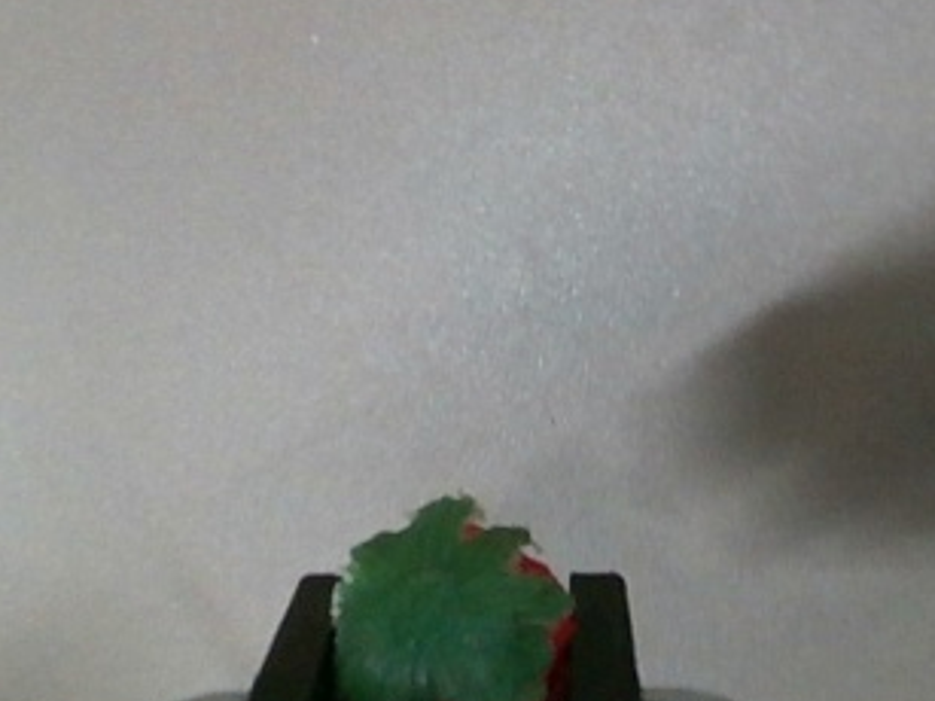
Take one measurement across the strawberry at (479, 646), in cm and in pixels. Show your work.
Physical span ≈ 2.8 cm
Edge pixels: (336, 646), (571, 646)
Span in pixels = 571 - 336 = 235 px
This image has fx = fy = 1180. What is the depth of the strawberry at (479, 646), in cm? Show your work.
Depth = focal length × physical span / span in pixels = 1180 × 2.8 / 235 = 14.1 cm
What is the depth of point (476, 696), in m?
0.132
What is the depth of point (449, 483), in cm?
21.9
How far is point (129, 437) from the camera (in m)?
0.262
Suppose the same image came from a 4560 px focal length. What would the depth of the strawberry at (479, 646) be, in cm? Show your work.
Depth = focal length × physical span / span in pixels = 4560 × 2.8 / 235 = 54.3 cm
